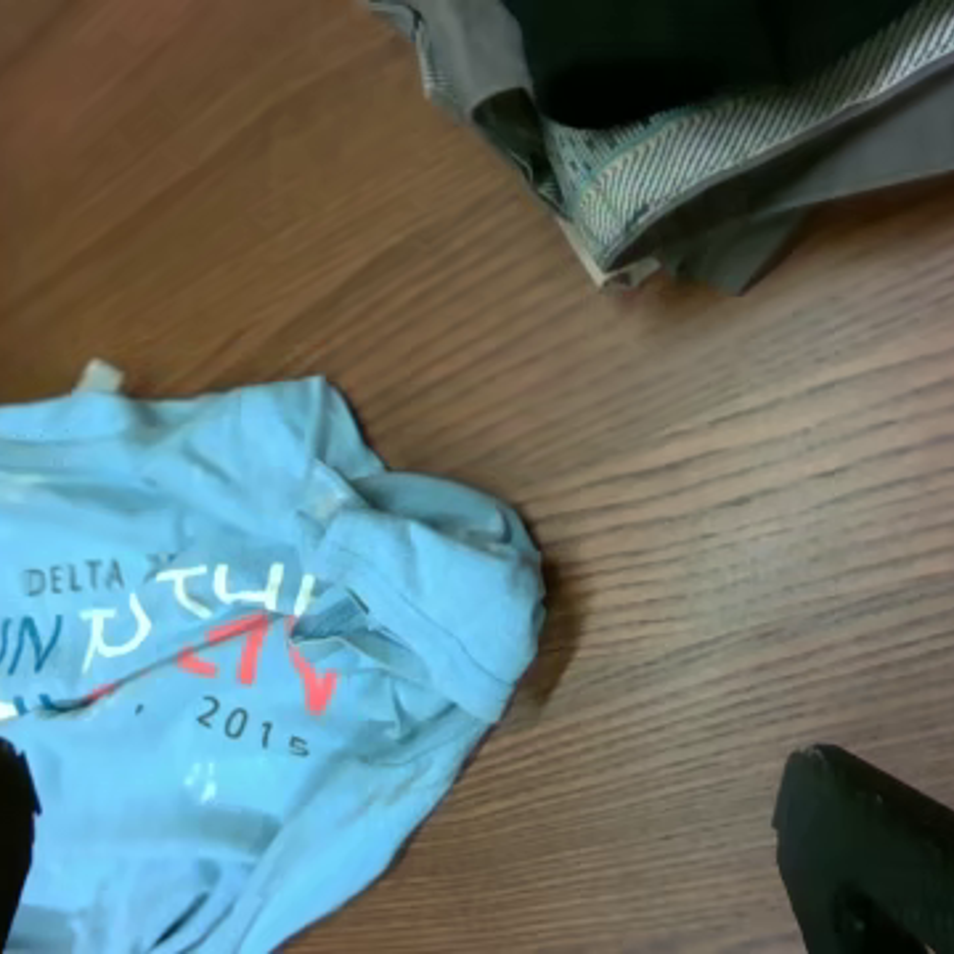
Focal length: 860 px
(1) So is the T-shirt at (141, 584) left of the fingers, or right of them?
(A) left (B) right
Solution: (A) left
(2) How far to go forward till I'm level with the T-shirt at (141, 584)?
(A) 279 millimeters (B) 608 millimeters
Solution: (A) 279 millimeters
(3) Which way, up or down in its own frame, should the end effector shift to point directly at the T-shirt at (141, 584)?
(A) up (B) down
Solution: (B) down
